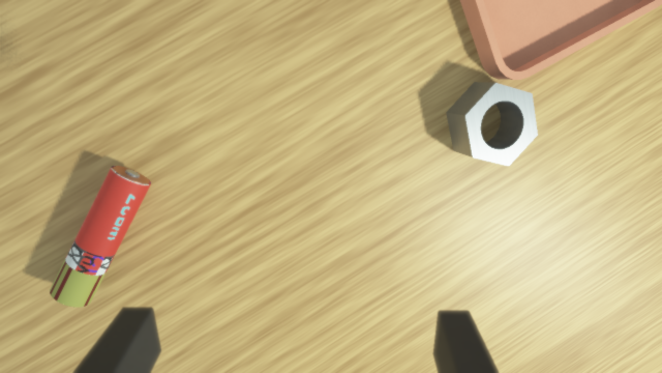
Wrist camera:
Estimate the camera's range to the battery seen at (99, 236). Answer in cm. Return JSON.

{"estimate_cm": 19.7}

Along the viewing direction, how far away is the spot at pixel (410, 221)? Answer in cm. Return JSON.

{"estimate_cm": 25.2}

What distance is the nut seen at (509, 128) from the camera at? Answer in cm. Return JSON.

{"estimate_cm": 24.2}

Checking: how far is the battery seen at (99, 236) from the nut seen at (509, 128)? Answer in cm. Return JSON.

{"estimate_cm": 21.1}

